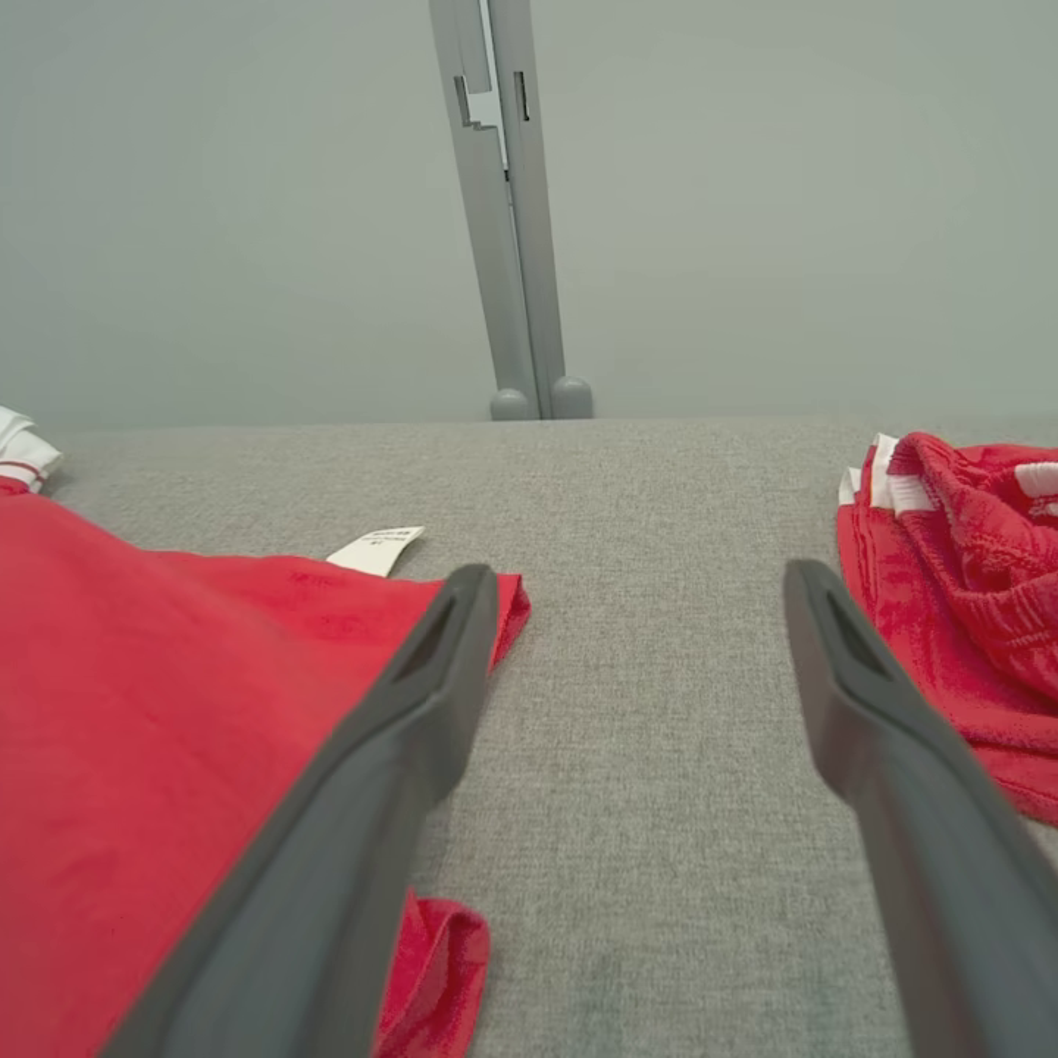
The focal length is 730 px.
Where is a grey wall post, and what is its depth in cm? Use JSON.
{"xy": [495, 207], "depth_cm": 60.4}
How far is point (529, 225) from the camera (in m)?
0.619
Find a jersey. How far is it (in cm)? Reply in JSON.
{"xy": [58, 692], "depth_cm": 19.4}
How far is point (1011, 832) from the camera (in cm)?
6.5
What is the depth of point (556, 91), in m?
0.561
